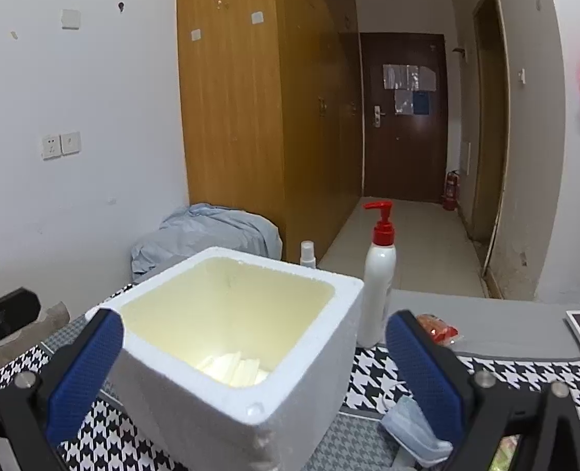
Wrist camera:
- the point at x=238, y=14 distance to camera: 124.7 centimetres
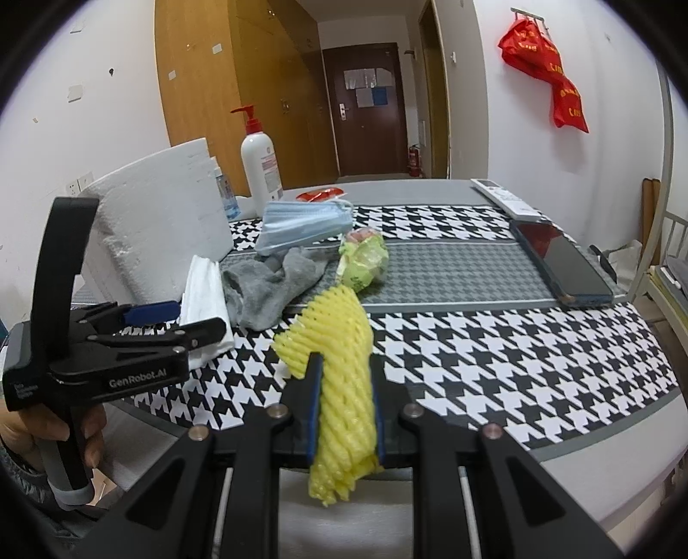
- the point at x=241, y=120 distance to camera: 116.2 centimetres
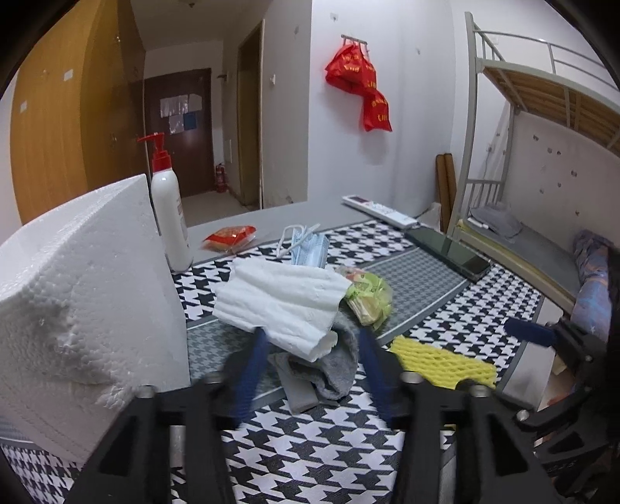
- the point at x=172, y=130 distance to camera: 261.7 centimetres
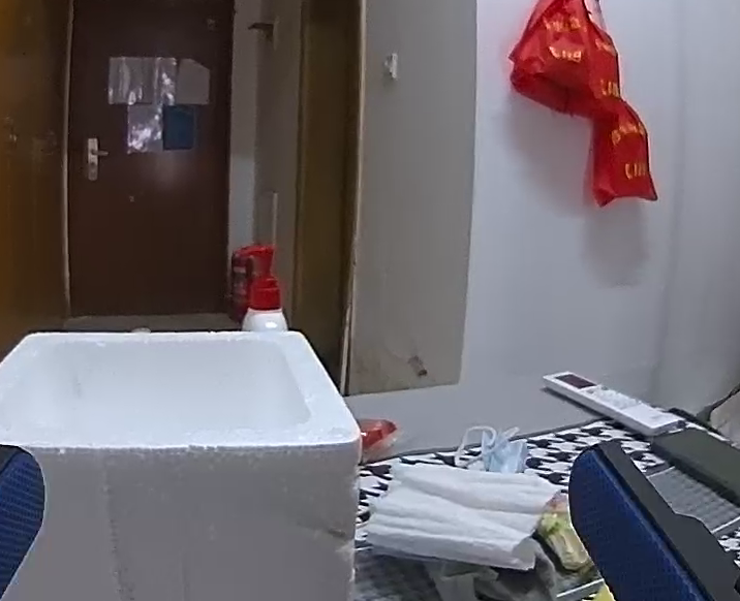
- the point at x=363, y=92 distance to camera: 223.5 centimetres
